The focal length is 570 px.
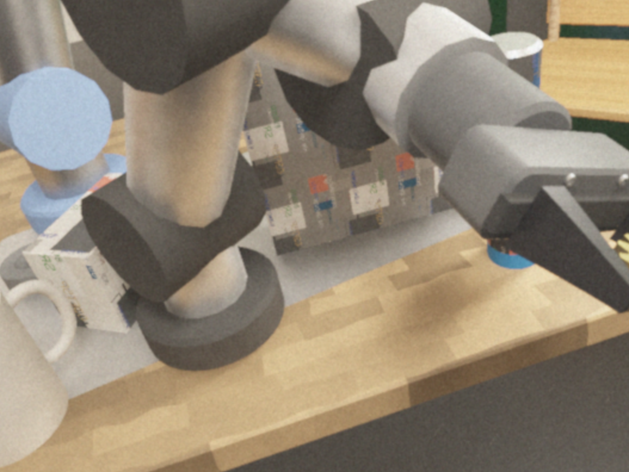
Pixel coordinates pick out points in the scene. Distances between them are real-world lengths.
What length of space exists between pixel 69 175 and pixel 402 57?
451mm

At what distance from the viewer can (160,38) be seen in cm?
22.2

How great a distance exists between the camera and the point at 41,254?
44.7cm

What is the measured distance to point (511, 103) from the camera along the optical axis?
23.6 centimetres

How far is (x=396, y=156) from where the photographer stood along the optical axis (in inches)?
19.46

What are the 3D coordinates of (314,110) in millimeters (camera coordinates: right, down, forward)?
(0, -73, 329)

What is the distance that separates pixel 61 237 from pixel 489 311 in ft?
1.123

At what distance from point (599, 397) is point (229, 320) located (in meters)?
1.088

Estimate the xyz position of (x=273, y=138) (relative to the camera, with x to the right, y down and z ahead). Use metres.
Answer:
(-0.033, -0.079, 0.462)

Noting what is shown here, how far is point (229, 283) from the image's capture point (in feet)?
1.395

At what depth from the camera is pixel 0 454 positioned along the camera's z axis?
0.388 meters

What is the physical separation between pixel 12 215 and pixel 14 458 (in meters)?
0.377

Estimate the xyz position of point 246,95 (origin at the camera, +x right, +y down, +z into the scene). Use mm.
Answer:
(-37, -76, 307)

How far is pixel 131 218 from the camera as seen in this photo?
35.0cm

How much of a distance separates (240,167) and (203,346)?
0.431 ft

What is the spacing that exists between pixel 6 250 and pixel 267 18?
504 millimetres

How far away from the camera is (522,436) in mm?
1186

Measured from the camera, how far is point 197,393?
0.416m
